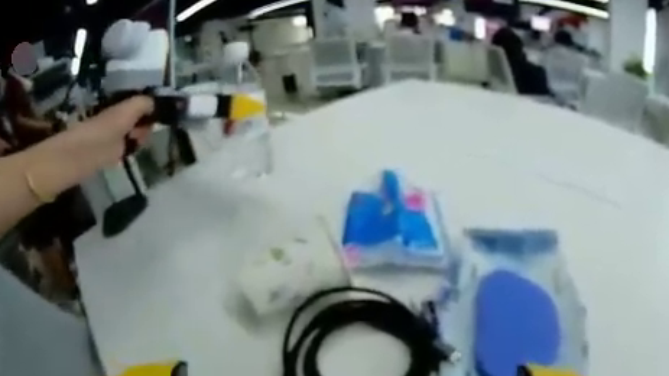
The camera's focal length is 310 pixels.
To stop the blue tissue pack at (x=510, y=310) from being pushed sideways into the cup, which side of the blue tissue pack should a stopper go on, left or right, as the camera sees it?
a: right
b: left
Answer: b
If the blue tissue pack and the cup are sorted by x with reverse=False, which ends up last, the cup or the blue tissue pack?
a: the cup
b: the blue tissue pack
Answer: b
